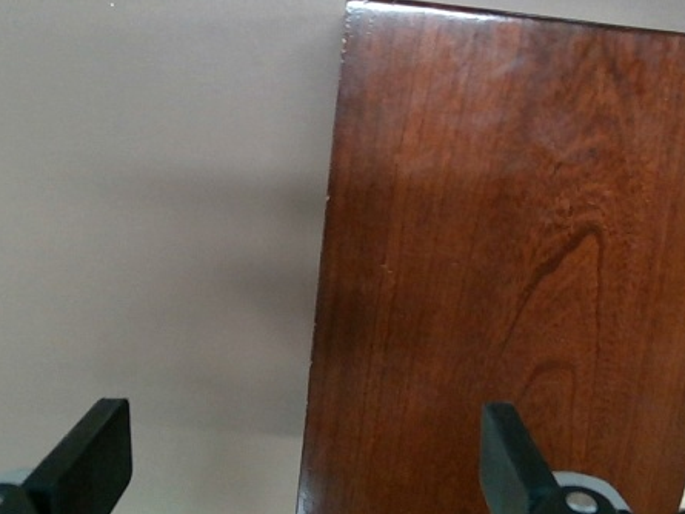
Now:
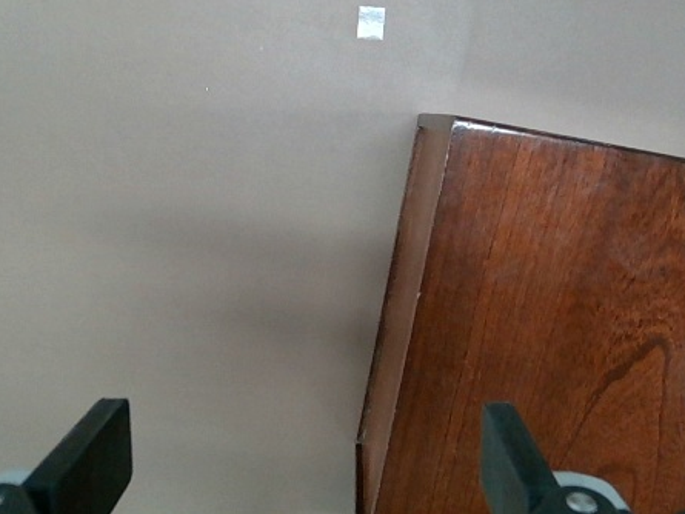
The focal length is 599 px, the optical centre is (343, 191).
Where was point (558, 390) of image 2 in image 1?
[486, 288]
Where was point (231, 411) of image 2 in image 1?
[179, 345]
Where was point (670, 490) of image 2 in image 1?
[610, 382]
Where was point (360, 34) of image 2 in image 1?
out of view
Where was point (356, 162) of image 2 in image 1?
[282, 73]
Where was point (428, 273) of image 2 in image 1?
[335, 173]
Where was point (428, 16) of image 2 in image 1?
out of view
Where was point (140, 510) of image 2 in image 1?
hidden
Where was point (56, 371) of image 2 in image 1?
out of view
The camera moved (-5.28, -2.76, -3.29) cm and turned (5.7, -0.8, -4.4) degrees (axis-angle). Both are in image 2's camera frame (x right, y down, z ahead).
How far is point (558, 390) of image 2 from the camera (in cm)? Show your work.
Match in image 1: (486, 288)
Lens distortion: small
Corrected for the turn = (486, 288) rotated by (-5.7, 0.8, 4.4) degrees = (488, 362)
Shift in x = 488 - 558 = -70 px
Pixels from centre = 488 - 343 = 145 px
Depth = (focal length * move right - pixels from centre * move ahead) / shift = (599 * (-5.28) - 145 * (-3.29)) / (-70) = (-3162.72 - (-477.05)) / (-70) = -2685.67 / (-70) = 38.4 cm
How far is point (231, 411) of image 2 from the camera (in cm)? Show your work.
Match in image 1: (179, 345)
Lens distortion: small
Corrected for the turn = (179, 345) rotated by (-5.7, 0.8, 4.4) degrees = (169, 396)
Shift in x = 169 - 231 = -62 px
Pixels from centre = 169 - 343 = -174 px
Depth = (focal length * move right - pixels from centre * move ahead) / shift = (599 * (-5.28) - (-174) * (-3.29)) / (-62) = (-3162.72 - 572.46) / (-62) = -3735.18 / (-62) = 60.2 cm
